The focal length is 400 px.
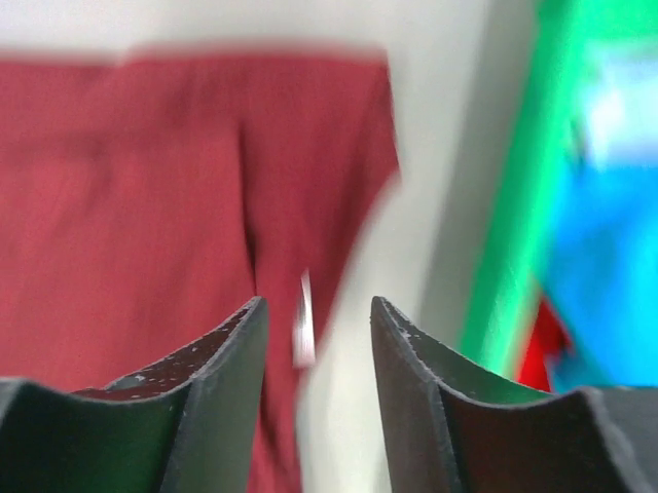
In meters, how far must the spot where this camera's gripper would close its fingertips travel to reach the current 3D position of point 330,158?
0.094

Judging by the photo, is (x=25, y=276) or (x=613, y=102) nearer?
(x=613, y=102)

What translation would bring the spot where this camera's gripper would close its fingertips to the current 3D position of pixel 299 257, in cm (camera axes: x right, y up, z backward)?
(-1.2, 1.6, -6.8)

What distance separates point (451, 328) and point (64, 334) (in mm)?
218

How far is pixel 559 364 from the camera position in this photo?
0.679ft

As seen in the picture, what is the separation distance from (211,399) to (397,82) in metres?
0.186

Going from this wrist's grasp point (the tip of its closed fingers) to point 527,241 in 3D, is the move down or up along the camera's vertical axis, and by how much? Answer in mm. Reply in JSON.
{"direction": "up", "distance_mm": 23}

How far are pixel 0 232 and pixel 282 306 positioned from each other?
0.509ft

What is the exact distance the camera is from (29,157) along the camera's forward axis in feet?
0.681

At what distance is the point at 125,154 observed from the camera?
0.684 feet

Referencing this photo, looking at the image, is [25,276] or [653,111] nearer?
[653,111]

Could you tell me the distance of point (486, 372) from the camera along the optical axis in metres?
0.082

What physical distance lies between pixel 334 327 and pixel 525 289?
10.4cm

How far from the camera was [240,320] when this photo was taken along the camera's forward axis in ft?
0.377

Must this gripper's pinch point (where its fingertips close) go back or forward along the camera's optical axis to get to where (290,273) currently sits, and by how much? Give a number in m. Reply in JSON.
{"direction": "forward", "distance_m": 0.069}

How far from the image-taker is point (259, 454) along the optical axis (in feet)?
0.739

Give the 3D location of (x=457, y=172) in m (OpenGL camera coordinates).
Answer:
(0.069, 0.042, -0.216)

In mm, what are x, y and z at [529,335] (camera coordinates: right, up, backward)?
(105, -45, -209)

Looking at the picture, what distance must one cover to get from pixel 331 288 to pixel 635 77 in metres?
0.179

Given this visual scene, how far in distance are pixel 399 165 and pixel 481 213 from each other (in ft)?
0.171

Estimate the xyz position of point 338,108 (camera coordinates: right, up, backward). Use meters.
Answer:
(0.005, 0.074, -0.210)

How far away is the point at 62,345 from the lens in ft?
0.733

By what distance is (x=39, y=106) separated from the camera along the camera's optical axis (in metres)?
0.205

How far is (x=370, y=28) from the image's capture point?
0.671 feet
